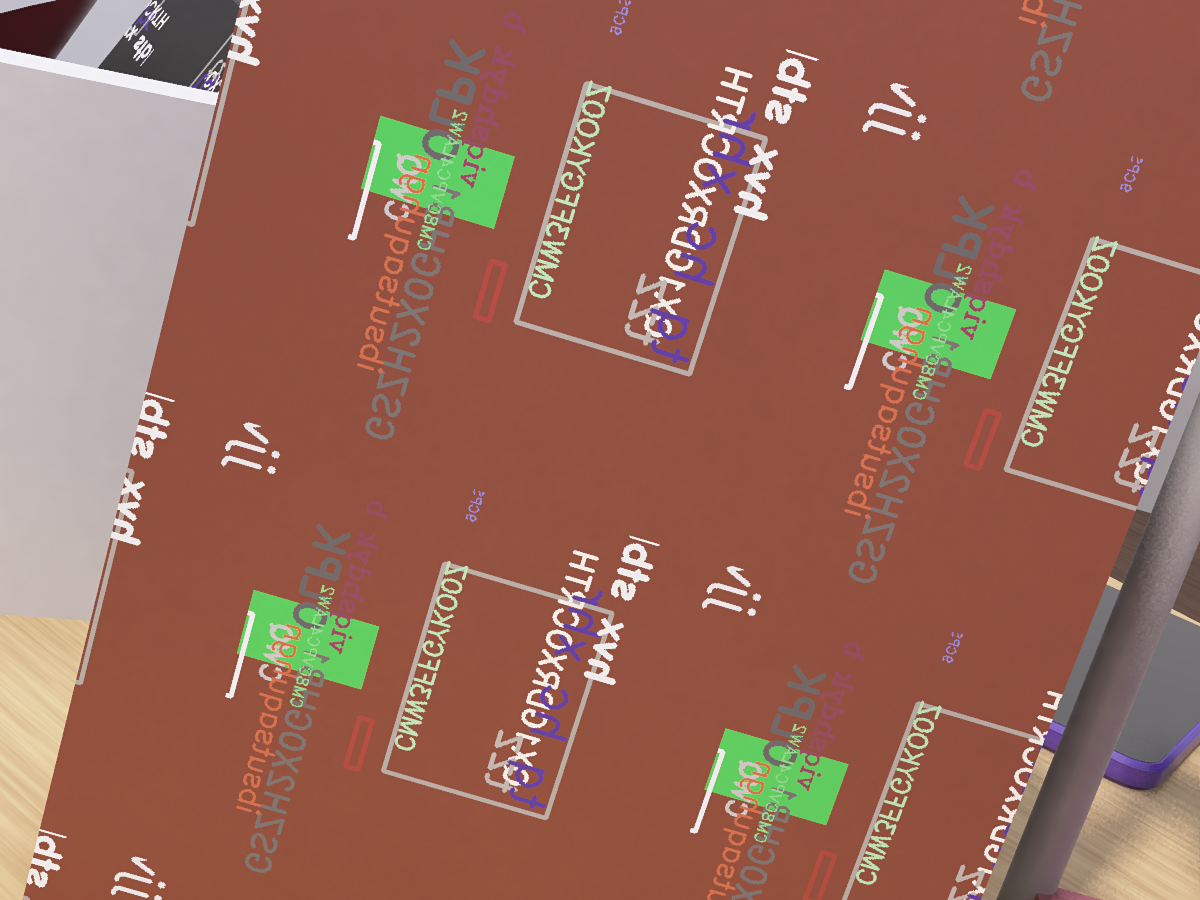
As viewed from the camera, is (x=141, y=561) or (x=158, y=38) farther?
(x=158, y=38)

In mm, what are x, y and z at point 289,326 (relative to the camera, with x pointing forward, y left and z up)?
(325, 48, 19)

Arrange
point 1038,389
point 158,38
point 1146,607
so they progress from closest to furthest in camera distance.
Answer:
point 1038,389, point 1146,607, point 158,38

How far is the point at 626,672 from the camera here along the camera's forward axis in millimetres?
339

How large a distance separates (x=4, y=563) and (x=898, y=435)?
0.220m

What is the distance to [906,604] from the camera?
1.095 feet

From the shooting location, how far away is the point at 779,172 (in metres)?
0.315

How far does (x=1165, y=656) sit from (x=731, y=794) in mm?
339

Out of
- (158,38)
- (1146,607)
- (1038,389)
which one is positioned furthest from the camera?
(158,38)

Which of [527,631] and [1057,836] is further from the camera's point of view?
[1057,836]

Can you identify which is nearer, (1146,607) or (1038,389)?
(1038,389)

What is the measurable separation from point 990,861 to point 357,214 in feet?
0.482

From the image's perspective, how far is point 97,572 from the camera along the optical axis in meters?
0.467

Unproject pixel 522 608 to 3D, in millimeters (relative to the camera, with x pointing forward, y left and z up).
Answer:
(337, 12, -25)

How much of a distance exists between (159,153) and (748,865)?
0.194m

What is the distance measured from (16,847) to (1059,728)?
0.969 ft

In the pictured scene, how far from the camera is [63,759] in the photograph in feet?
1.141

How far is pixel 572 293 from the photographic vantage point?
32.1 cm

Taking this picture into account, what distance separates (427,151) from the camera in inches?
12.44

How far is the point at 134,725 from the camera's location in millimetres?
345

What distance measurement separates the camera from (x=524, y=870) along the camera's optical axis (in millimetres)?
350

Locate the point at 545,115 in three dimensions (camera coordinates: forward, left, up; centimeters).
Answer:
(31.4, 0.8, 5.0)

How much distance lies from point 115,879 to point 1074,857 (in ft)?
0.821
